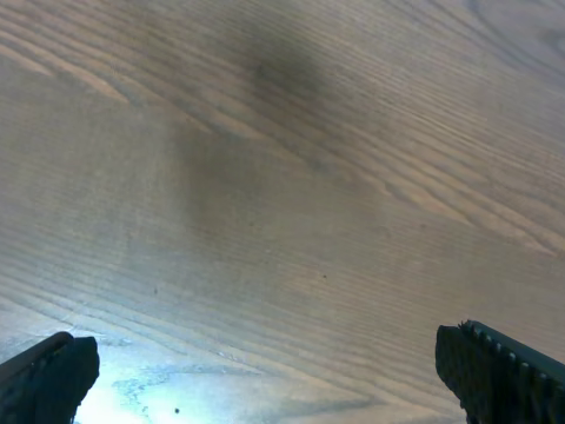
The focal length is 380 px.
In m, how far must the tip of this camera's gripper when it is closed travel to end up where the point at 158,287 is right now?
0.23

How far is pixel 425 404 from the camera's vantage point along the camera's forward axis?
1.143 feet

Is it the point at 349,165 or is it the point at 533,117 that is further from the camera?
the point at 533,117

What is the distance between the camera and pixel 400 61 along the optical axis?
0.39 meters

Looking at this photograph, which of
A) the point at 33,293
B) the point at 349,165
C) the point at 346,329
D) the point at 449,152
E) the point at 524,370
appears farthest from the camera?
the point at 449,152

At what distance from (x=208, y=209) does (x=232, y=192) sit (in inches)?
0.97

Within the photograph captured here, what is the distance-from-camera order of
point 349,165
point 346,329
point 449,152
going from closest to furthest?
point 346,329, point 349,165, point 449,152

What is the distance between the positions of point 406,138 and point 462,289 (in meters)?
0.15

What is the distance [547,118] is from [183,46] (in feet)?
1.30

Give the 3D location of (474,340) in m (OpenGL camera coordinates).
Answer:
(0.041, -0.027, -0.083)

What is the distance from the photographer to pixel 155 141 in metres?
0.31

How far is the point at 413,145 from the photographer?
1.250 ft

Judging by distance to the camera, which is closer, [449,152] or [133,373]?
[133,373]

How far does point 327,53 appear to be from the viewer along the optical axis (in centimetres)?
36.8

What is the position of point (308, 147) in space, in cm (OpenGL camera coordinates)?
(2.3, 5.8, -35.0)

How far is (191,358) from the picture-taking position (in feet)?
0.98

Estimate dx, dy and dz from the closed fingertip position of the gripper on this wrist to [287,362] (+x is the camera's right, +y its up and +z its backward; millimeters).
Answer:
(10, -91, -224)

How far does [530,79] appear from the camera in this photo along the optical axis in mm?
435

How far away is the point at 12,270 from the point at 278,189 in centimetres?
21.6

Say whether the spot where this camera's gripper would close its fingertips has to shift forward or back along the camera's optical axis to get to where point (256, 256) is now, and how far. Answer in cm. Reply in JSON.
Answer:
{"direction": "forward", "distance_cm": 22.8}

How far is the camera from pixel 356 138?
1.196 ft

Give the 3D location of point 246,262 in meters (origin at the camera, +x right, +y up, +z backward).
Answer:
(-0.031, -0.042, -0.320)

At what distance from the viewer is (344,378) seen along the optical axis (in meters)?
0.33

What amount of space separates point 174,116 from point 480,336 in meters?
0.29

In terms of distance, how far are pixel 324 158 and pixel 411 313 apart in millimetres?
164

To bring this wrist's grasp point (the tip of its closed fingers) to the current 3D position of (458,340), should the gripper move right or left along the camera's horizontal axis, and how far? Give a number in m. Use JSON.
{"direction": "right", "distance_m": 0.045}

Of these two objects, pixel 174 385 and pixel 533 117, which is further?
pixel 533 117
